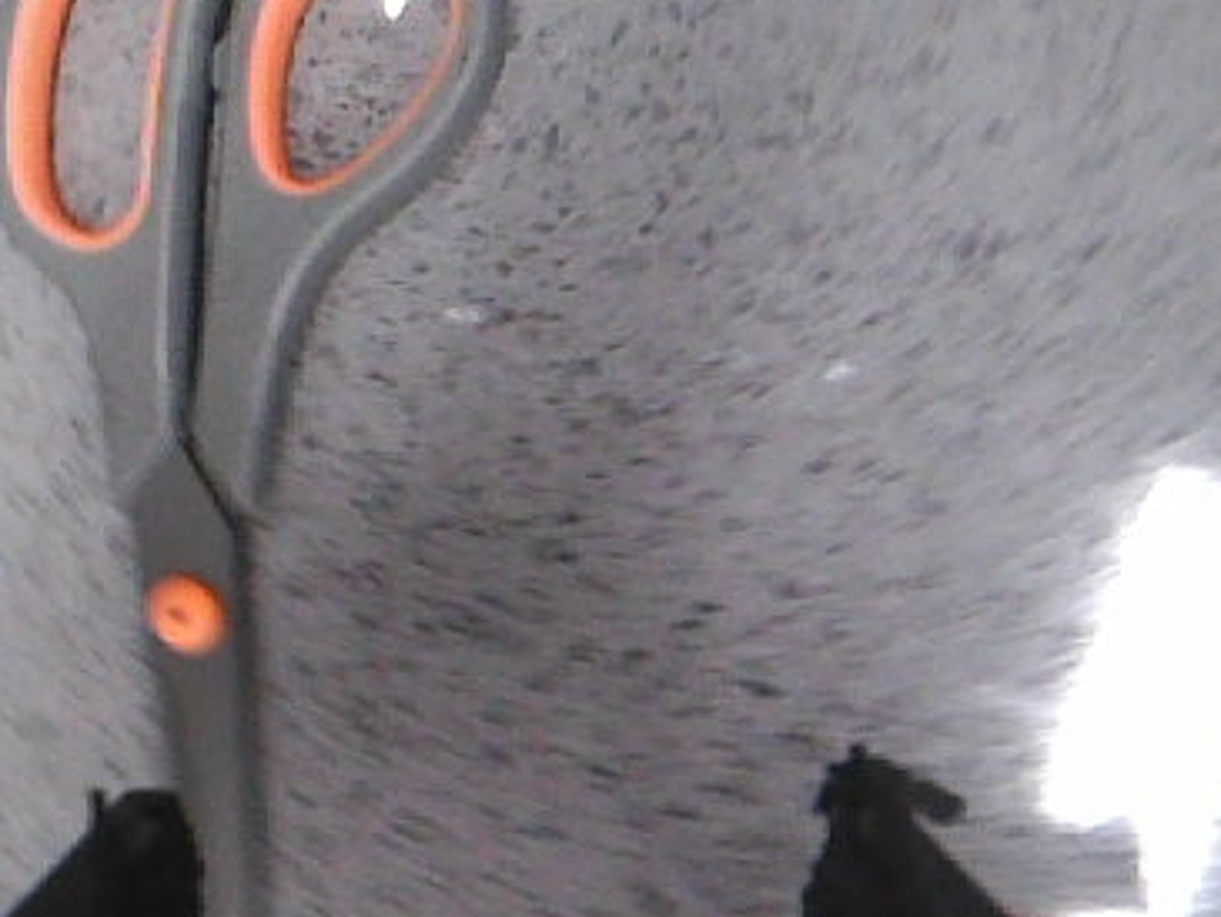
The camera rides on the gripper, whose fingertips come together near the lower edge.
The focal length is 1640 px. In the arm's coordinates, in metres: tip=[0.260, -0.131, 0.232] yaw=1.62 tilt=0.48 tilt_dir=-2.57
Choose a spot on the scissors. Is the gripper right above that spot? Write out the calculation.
Scissors: pixel (195, 292)
Spot straight below the gripper: (687, 735)
Gap right in the picture: about -0.076 m
Gap up in the picture: about 0.061 m
Picture right, in the arm's axes = (cos(yaw), sin(yaw)) = (cos(1.62), sin(1.62)) = (-0.049, 0.999)
Picture up, in the arm's axes = (-sin(yaw), cos(yaw)) = (-0.999, -0.049)
Move = gap right * picture right + gap up * picture up = -0.076 * (-0.049, 0.999) + 0.061 * (-0.999, -0.049) = (-0.057, -0.079) m
New position = tip + move = (0.260, -0.131) + (-0.057, -0.079) = (0.203, -0.210) m
Length of the move = sqrt((-0.057)^2 + (-0.079)^2) = 0.097 m
Lined up (within 0.02 m)? 0.097 >= 0.02, so no
